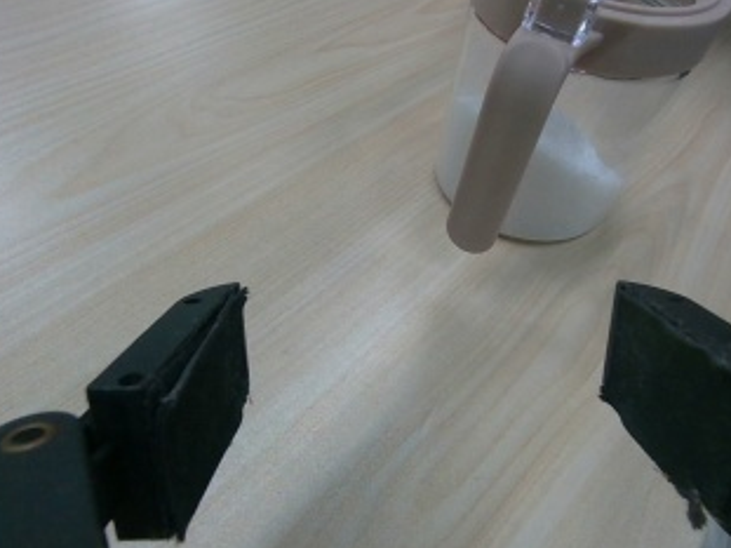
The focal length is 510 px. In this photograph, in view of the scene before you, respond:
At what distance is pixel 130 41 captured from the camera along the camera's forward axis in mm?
281

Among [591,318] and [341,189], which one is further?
[341,189]

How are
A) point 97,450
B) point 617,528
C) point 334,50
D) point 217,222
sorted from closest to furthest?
point 97,450 → point 617,528 → point 217,222 → point 334,50

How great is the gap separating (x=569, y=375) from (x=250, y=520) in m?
0.111

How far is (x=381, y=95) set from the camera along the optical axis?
269 millimetres

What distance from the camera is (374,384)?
0.539 feet

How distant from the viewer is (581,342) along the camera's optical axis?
18.0 cm

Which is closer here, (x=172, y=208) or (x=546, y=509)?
(x=546, y=509)

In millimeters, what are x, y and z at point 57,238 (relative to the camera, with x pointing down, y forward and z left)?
(-13, 191, 112)

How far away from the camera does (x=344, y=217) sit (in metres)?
0.210

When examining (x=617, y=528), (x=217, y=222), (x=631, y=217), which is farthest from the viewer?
(x=631, y=217)

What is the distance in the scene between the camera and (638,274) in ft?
0.664

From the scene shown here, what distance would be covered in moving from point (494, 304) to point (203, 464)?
0.432ft

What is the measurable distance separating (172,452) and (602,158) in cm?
16.8

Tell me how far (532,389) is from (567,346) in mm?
24

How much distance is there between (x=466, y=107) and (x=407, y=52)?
0.436ft

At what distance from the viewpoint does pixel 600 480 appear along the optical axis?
5.87 inches

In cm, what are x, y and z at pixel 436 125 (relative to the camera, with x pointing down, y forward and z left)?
(-7.4, 25.5, -3.6)

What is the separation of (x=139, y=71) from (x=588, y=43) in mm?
221

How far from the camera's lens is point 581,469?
15.1cm

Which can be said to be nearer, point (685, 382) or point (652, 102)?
point (685, 382)

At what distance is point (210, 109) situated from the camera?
9.77 inches

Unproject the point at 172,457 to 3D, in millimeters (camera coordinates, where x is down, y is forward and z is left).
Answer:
(24, 68, 25)
